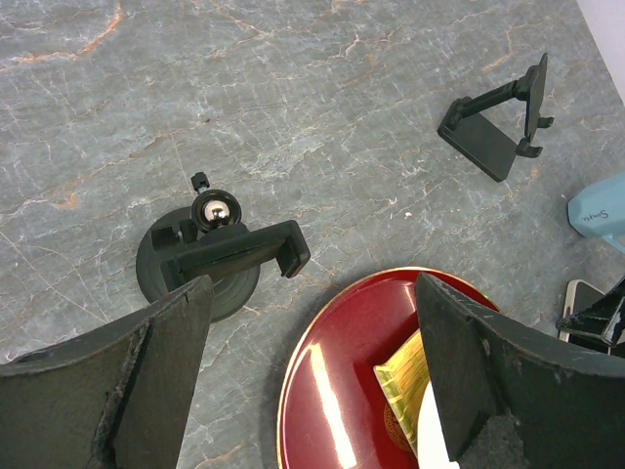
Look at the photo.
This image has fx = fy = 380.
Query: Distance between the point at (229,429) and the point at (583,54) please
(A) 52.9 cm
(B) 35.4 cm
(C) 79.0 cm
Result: C
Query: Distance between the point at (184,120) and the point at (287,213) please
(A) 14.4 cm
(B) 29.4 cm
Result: A
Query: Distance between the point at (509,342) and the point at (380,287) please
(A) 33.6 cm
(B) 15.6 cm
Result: A
